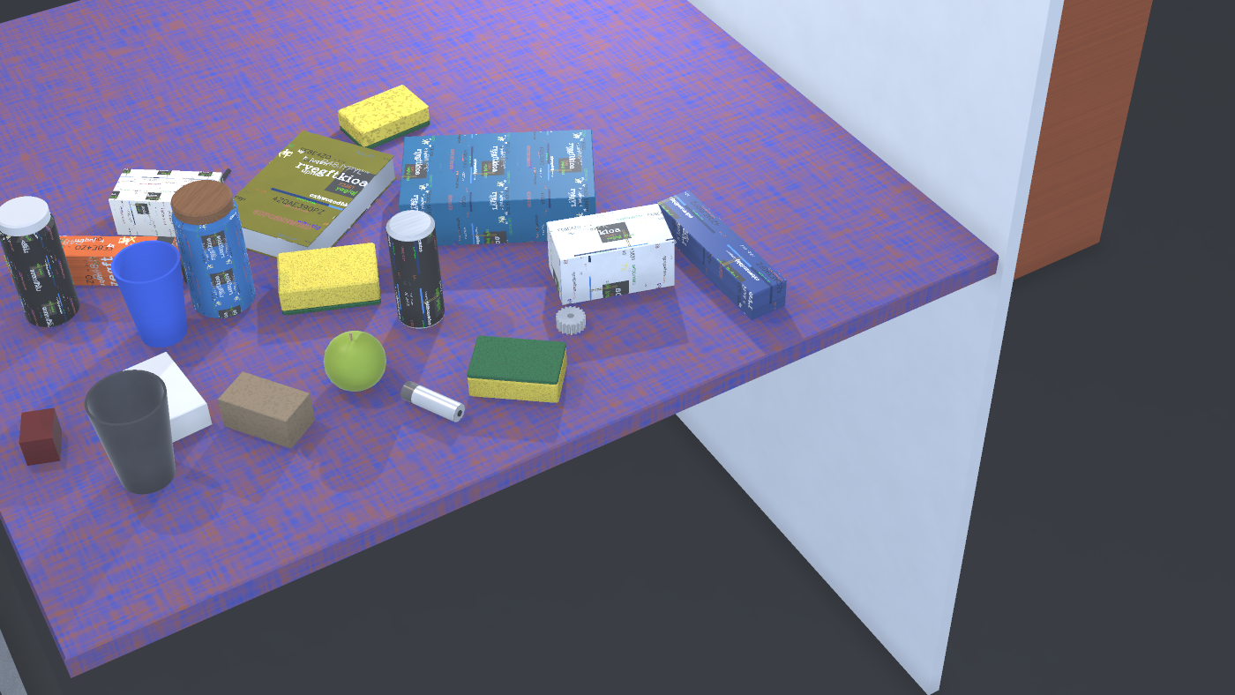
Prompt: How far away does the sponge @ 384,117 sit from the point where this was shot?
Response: approx. 7.2 ft

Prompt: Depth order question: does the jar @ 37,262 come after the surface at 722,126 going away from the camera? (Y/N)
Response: N

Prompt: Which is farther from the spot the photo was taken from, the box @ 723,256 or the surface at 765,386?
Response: the surface at 765,386

